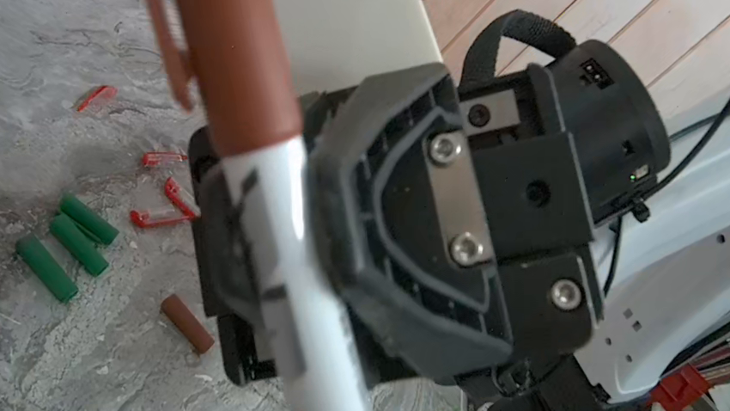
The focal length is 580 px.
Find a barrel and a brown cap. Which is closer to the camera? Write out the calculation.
Barrel: pixel (330, 393), depth ≈ 7.6 cm
Brown cap: pixel (188, 324), depth ≈ 37.5 cm
Depths: 7.6 < 37.5
Closer: barrel
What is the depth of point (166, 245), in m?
0.416
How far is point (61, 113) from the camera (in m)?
0.425
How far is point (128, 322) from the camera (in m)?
0.353
